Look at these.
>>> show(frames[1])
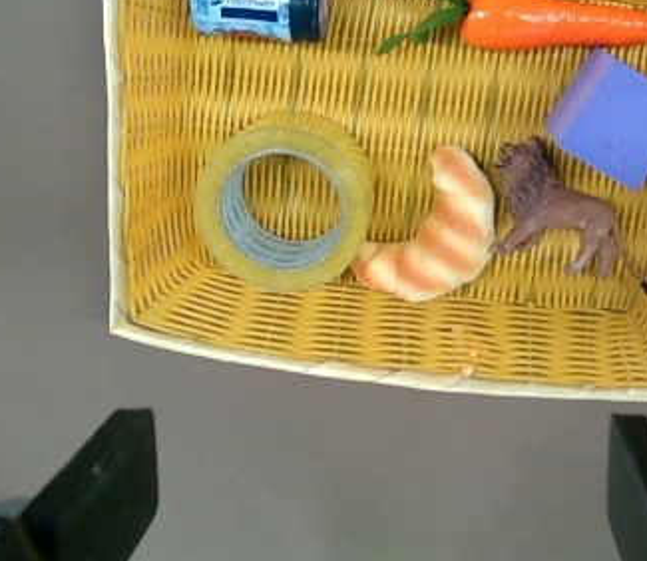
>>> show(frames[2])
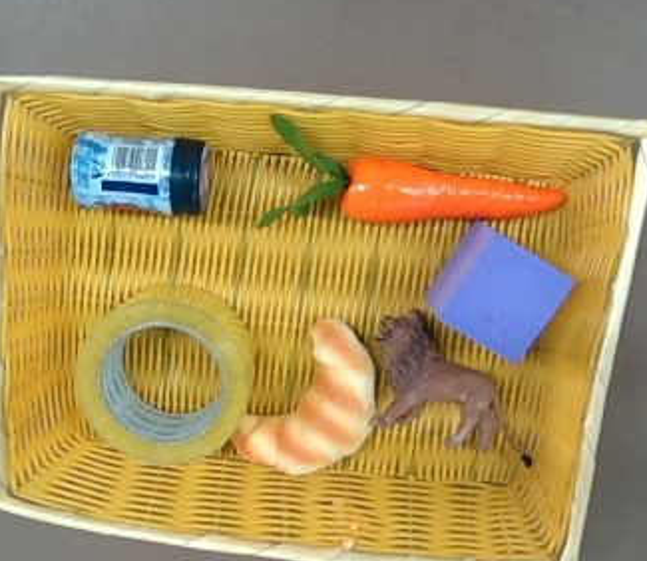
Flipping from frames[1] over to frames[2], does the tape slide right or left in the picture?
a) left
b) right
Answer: a) left
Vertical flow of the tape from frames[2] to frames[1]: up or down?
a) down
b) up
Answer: b) up
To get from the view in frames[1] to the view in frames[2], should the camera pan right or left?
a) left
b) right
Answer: b) right
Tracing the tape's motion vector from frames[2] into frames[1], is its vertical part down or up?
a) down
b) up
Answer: b) up
